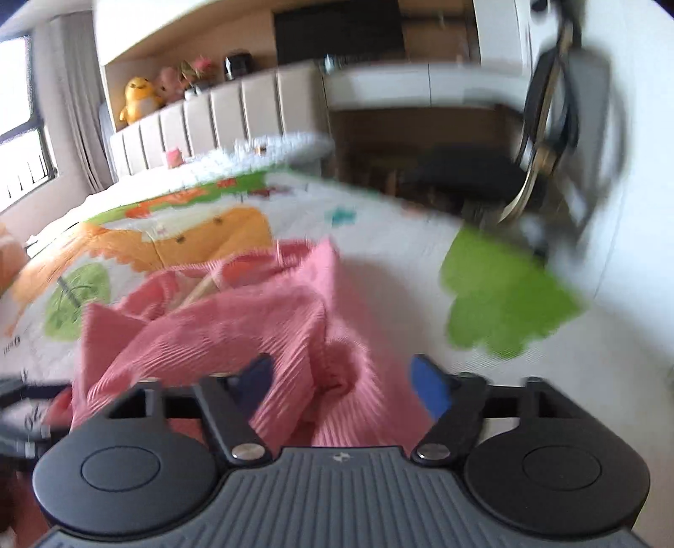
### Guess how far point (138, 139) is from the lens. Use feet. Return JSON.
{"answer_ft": 4.7}

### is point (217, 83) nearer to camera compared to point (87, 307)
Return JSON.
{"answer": false}

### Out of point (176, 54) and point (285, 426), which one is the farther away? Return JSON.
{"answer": "point (176, 54)"}

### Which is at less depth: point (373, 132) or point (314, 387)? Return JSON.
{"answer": "point (314, 387)"}

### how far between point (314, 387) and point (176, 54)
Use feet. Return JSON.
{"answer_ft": 8.0}

